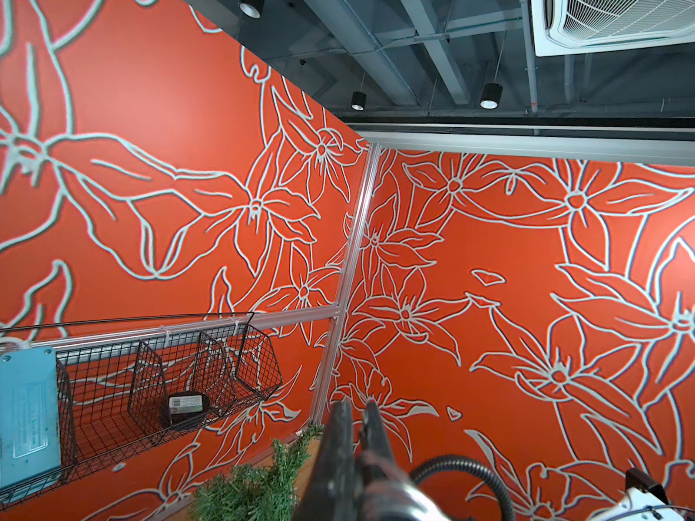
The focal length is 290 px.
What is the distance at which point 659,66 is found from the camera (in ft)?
7.754

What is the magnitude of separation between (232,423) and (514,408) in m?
0.721

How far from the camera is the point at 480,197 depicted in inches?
30.82

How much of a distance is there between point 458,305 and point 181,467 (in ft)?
2.540

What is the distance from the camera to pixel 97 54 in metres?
0.412

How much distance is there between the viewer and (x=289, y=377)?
92.9 cm

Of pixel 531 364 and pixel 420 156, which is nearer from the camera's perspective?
pixel 531 364

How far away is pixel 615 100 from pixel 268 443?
144.85 inches

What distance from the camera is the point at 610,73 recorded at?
254.6 cm

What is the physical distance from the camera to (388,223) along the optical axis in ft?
3.099

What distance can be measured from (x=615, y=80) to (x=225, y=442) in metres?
3.846

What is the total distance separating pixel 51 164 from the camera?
410mm

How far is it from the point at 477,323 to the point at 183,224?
72.8cm

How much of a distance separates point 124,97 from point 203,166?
0.479ft

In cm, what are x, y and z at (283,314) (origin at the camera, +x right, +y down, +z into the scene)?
(-17.4, 13.8, 82.5)

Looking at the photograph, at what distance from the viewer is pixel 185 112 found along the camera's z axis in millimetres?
517

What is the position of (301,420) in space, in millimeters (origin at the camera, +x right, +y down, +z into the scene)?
(-156, 513, 1029)

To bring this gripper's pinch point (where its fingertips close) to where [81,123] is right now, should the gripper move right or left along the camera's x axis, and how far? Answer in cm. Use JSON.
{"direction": "left", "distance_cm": 37.7}

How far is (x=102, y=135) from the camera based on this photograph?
441 millimetres

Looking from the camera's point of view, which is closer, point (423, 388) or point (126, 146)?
point (126, 146)

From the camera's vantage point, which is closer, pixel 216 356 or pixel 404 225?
pixel 216 356

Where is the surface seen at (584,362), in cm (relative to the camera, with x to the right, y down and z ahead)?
(53.6, 21.5, 64.3)

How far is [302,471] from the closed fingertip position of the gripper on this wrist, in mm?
478

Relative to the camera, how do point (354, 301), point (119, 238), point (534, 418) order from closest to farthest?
point (119, 238) < point (534, 418) < point (354, 301)

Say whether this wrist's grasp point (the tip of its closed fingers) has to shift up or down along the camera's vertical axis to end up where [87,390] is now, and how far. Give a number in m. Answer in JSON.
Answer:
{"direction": "down", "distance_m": 0.155}

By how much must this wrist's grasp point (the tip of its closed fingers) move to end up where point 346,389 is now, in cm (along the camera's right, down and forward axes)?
(-0.3, 36.5, 92.1)

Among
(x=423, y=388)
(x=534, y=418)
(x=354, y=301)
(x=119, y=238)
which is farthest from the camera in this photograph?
(x=354, y=301)
